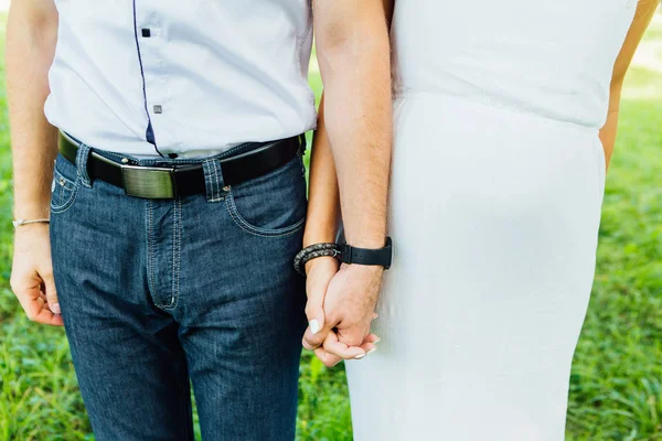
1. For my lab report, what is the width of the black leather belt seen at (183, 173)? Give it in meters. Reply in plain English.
My estimate is 0.04 m.
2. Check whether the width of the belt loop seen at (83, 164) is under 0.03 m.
yes
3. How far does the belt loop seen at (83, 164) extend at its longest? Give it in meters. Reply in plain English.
0.06 m end to end.
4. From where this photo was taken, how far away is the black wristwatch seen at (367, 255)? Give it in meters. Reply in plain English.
1.47 m.
